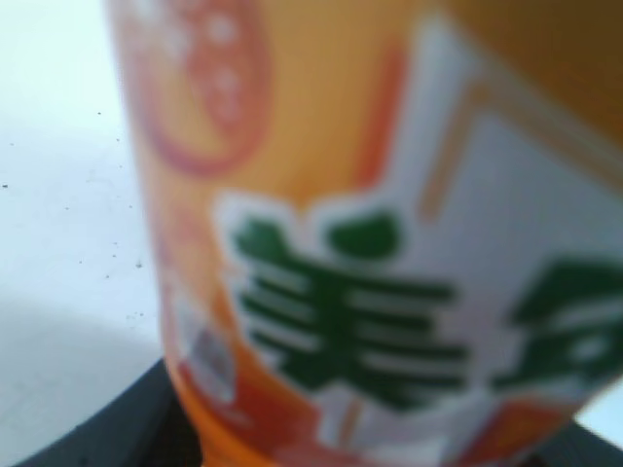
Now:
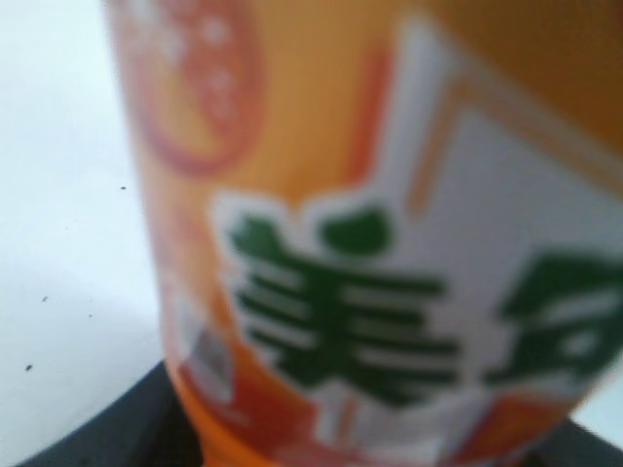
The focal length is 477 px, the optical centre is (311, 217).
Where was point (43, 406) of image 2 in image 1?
out of view
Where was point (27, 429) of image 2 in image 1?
out of view
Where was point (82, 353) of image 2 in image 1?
out of view
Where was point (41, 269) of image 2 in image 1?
out of view
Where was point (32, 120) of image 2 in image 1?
out of view
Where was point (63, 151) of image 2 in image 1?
out of view
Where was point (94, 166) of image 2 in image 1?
out of view
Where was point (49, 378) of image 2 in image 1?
out of view
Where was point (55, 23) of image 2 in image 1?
out of view
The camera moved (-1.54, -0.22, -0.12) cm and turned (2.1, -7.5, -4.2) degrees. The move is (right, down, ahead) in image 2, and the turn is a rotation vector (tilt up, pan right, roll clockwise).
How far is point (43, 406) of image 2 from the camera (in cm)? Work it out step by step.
In image 1: out of view, so can't triangulate
Depth by eye ≈ 16.6 cm
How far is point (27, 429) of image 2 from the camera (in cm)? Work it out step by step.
In image 1: out of view, so can't triangulate
Depth by eye ≈ 16.0 cm
